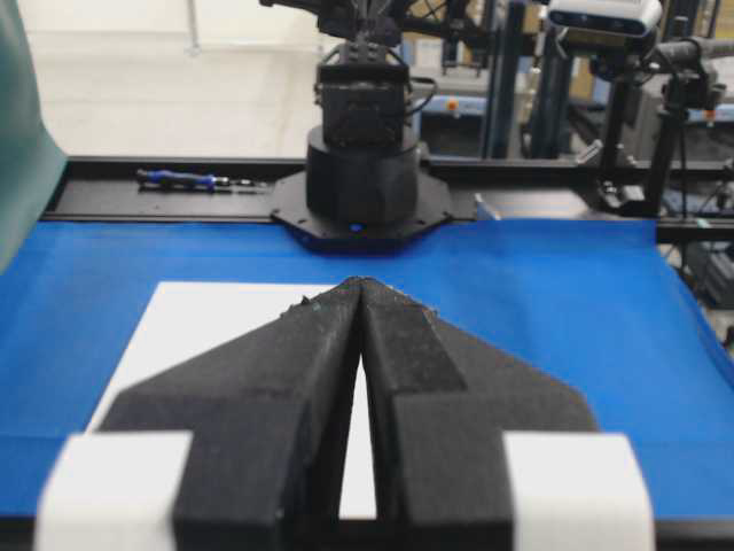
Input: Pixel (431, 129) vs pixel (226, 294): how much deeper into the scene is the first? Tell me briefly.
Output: By about 190.9 centimetres.
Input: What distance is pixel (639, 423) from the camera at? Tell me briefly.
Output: Pixel (639, 423) sits about 9.8 centimetres away.
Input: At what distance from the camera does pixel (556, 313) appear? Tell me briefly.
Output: It's 13.3 centimetres away.
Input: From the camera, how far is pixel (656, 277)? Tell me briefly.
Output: It's about 72.5 centimetres away.
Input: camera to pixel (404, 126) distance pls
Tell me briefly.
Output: 76.8 centimetres from the camera.
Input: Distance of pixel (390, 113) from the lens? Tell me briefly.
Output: The depth is 74.1 centimetres.
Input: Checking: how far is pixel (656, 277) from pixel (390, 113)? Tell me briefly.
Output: About 31.3 centimetres, straight-line.
